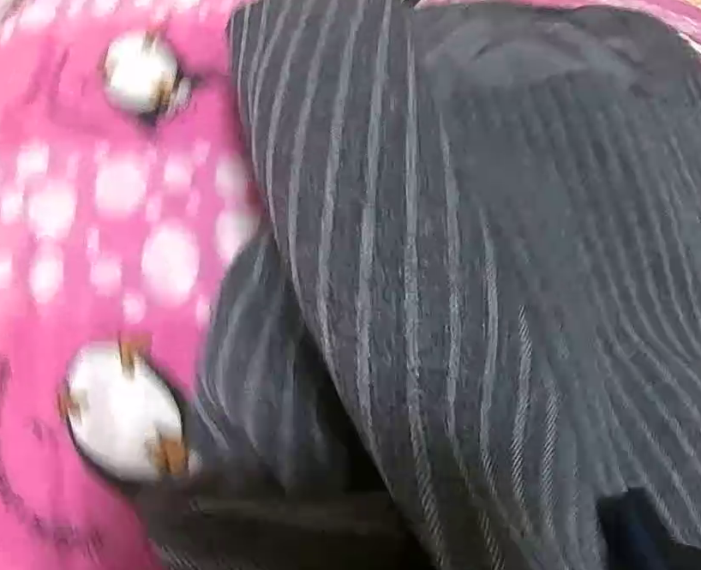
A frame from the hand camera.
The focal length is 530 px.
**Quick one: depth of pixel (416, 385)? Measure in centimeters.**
Around 9.9 centimeters.

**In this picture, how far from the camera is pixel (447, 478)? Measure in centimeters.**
Around 8.8 centimeters.

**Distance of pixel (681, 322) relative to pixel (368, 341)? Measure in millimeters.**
Around 102 millimeters.

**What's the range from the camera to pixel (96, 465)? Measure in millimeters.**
Around 111 millimeters.

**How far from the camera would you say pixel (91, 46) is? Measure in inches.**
Around 7.3 inches.

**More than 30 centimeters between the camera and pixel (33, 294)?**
No.

